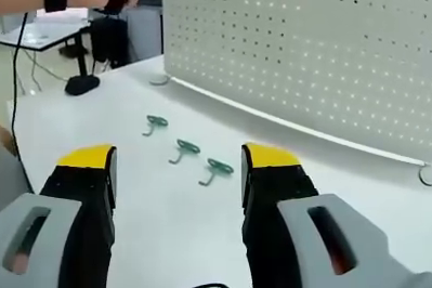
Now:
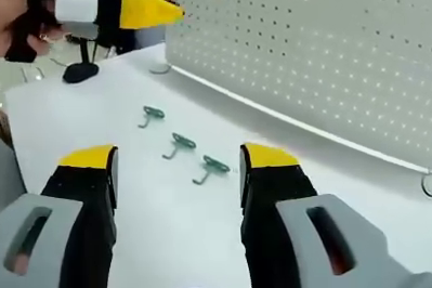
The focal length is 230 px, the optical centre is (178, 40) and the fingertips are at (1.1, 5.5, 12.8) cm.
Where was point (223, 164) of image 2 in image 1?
[226, 165]
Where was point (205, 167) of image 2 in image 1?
[210, 169]
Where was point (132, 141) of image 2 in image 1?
[138, 148]
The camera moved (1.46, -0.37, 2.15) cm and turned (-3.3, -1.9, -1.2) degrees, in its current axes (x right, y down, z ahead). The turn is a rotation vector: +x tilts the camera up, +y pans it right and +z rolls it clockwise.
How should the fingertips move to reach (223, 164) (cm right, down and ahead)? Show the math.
Same point in image 1: (226, 165)
Lens distortion: too large to triangulate
Depth ≈ 27.8 cm
Right of the camera ≈ 6.1 cm
Down from the camera ≈ 17.0 cm
Offset = (right, down, depth) - fingertips = (6.1, 17.0, 27.8) - (1.1, 5.5, 12.8) = (5.0, 11.5, 15.0) cm
Between the fingers? no
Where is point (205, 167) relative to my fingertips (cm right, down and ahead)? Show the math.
Same point in image 1: (210, 169)
Lens distortion: too large to triangulate
Depth ≈ 29.4 cm
Right of the camera ≈ 3.8 cm
Down from the camera ≈ 18.3 cm
Offset = (right, down, depth) - fingertips = (3.8, 18.3, 29.4) - (1.1, 5.5, 12.8) = (2.7, 12.8, 16.6) cm
Between the fingers? no
